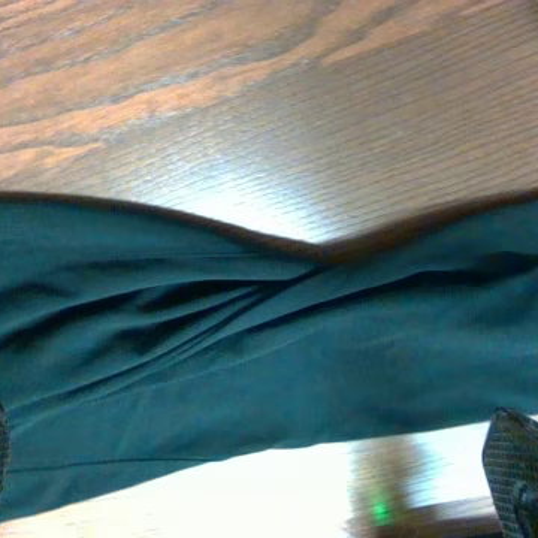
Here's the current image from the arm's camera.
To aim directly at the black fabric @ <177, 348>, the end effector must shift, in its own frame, down.
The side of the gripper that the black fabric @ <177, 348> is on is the left.
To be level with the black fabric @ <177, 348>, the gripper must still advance 20.3cm.
